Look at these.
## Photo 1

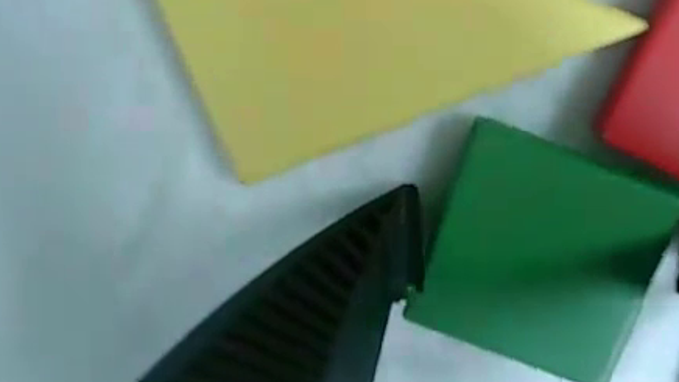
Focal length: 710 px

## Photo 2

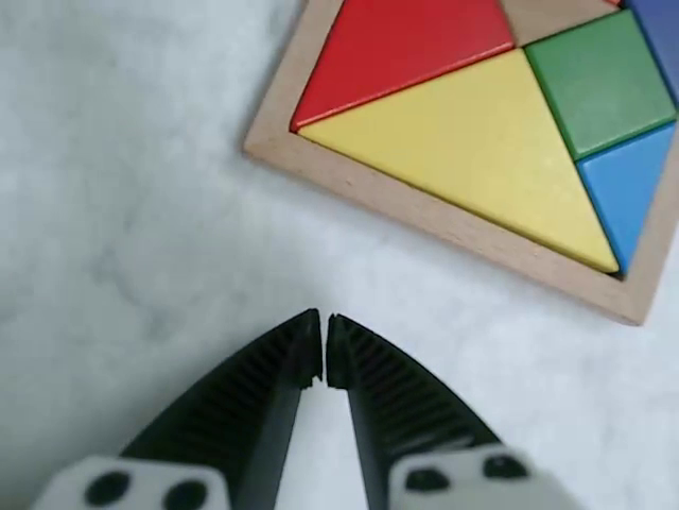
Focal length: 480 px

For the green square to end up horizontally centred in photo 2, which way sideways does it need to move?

left

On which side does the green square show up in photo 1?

right

